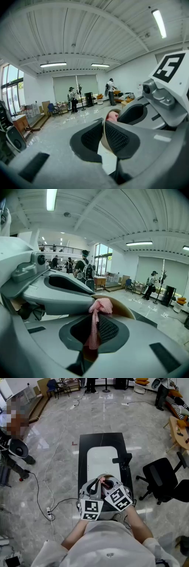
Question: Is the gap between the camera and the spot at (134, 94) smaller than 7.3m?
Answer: yes

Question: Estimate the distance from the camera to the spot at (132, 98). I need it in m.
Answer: About 2.91m.

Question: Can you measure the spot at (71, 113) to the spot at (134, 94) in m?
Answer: They're about 4.25m apart.

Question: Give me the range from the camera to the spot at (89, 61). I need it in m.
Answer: Maybe 3.15m.

